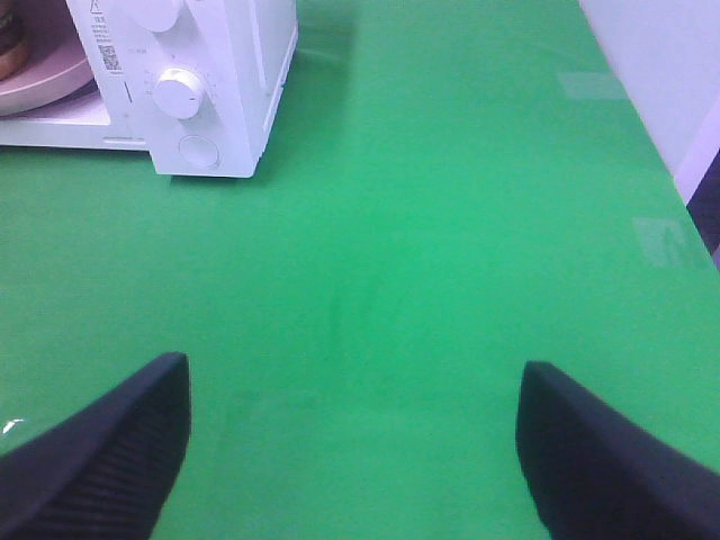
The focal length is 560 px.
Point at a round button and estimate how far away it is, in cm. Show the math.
Pixel: (198, 151)
Opposite edges: (179, 151), (218, 151)
Size in pixels = 218 - 179 = 39 px
Real size ≈ 3.5 cm
Depth = focal length × real size / size in pixels = 560 × 3.5 / 39 = 50.3 cm
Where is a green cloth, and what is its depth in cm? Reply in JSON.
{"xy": [456, 216], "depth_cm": 51.0}
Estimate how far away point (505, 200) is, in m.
0.523
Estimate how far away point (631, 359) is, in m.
0.407
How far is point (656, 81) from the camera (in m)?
0.581
